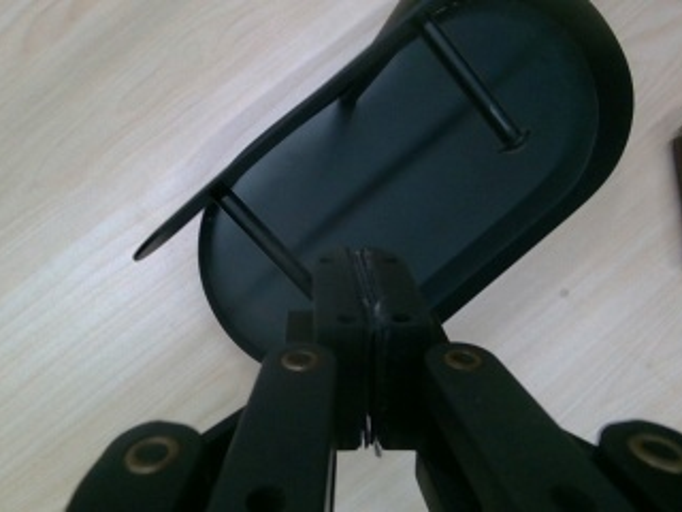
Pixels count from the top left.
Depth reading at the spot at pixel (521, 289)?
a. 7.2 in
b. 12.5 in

b. 12.5 in

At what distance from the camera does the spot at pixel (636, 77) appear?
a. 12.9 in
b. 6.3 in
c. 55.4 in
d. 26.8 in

a. 12.9 in

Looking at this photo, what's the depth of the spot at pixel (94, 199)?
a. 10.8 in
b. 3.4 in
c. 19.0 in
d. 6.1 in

a. 10.8 in

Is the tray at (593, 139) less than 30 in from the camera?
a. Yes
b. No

a. Yes

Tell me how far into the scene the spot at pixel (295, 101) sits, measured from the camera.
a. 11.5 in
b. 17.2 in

a. 11.5 in

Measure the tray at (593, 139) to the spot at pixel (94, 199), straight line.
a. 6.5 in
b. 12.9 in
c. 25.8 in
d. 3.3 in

b. 12.9 in

